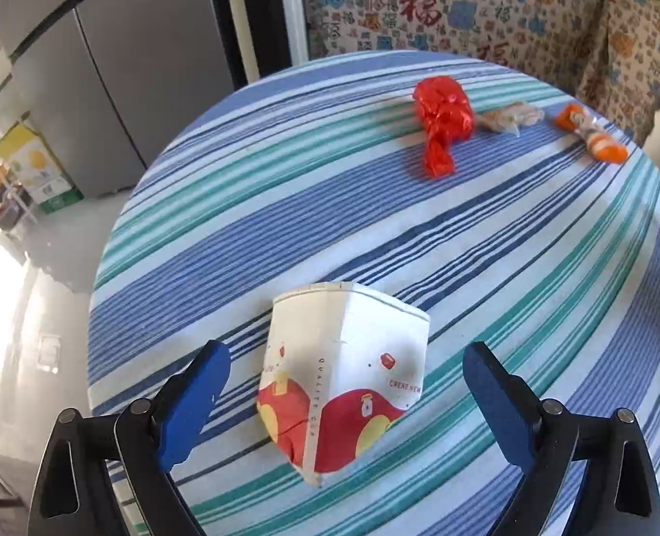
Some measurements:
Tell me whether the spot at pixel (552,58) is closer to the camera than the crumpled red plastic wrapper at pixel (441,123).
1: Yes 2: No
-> 2: No
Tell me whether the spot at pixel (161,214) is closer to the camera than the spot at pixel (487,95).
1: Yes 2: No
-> 1: Yes
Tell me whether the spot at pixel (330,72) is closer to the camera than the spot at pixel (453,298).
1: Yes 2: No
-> 2: No
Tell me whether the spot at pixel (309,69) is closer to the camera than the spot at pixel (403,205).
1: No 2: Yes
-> 1: No
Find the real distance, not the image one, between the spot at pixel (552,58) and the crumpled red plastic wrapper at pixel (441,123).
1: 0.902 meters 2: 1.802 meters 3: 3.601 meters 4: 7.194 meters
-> 1: 0.902 meters
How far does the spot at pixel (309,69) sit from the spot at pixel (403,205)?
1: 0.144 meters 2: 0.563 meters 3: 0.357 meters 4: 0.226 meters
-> 4: 0.226 meters
